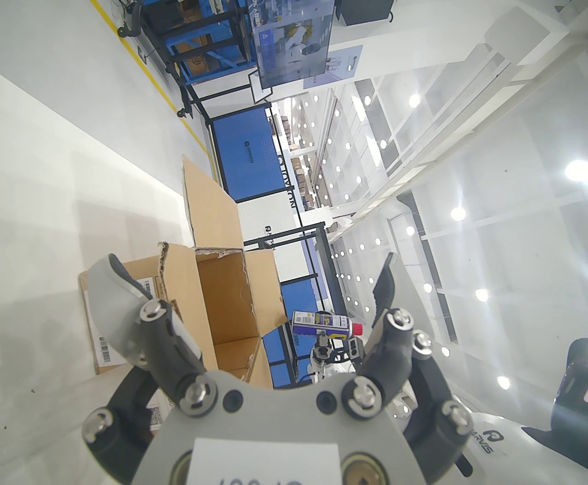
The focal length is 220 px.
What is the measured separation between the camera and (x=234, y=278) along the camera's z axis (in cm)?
56.3

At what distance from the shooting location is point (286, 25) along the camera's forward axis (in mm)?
2033

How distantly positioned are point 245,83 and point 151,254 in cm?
359.5

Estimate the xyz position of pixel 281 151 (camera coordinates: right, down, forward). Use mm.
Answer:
(4, -1550, 3574)

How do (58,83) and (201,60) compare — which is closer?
(58,83)

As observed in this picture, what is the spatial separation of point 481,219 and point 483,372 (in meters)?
3.277

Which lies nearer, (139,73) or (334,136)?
(139,73)

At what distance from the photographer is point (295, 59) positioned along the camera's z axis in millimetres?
2437

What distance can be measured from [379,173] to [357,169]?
2.850 ft

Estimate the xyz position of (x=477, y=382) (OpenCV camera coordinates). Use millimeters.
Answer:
(4355, 3008, 4501)

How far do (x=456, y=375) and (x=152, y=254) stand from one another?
23.541 feet

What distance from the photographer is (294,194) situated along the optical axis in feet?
11.550

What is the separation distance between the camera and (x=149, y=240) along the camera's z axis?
43.8cm

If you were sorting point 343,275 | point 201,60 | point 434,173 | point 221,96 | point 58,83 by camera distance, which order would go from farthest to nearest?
point 343,275 > point 434,173 > point 221,96 > point 201,60 > point 58,83

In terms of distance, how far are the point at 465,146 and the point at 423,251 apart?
2.513m

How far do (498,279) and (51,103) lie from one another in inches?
238.01

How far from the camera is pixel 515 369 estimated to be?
3.679m

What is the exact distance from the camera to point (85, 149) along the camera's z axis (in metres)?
0.324

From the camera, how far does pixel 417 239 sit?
18.329 ft

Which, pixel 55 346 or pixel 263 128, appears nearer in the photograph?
pixel 55 346

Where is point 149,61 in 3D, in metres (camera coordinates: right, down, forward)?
(-1.301, -1.829, 2.038)

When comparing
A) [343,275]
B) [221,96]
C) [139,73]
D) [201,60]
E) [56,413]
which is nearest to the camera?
[56,413]

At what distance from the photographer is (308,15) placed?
6.512 feet
